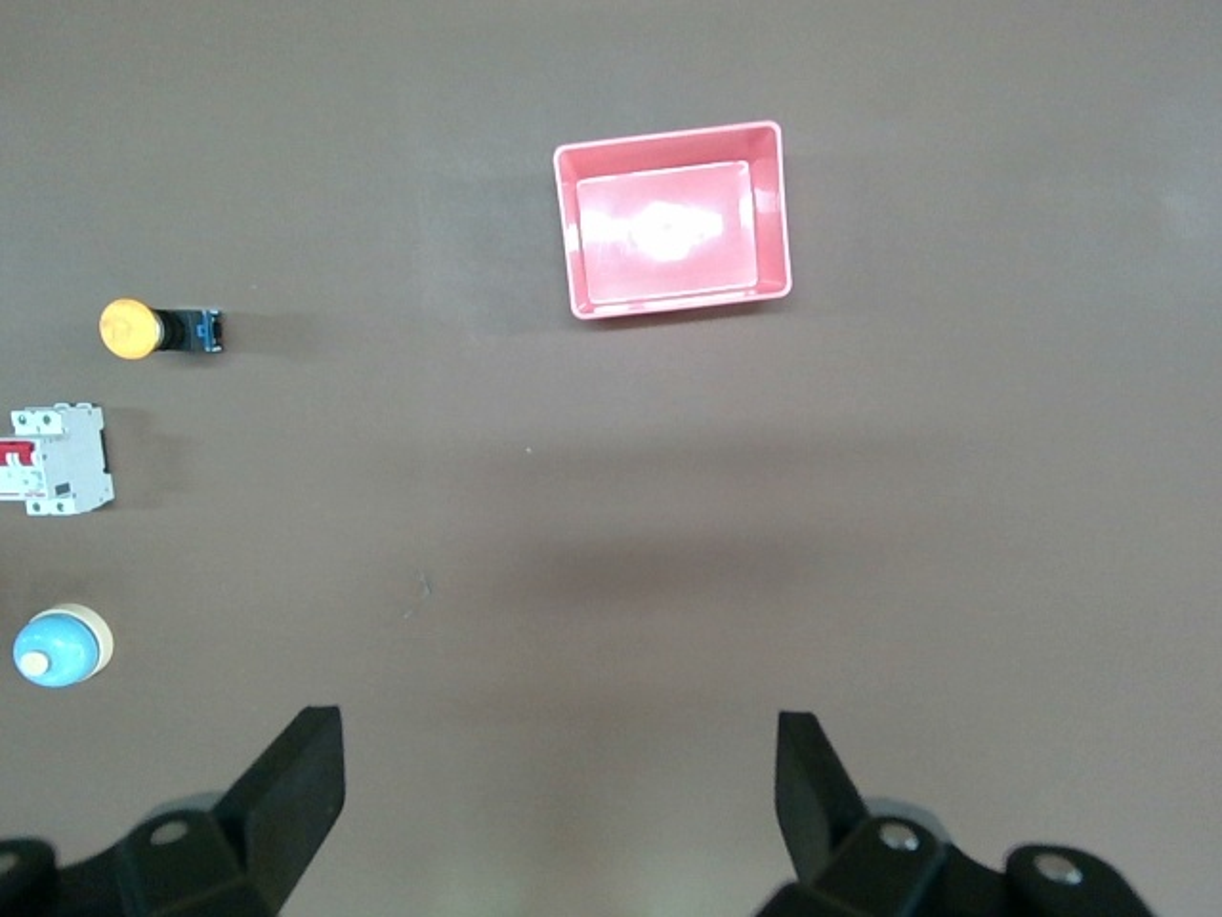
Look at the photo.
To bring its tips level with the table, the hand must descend forty-one centimetres.
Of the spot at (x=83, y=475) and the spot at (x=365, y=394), the spot at (x=83, y=475) is higher.
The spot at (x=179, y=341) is four centimetres above the table.
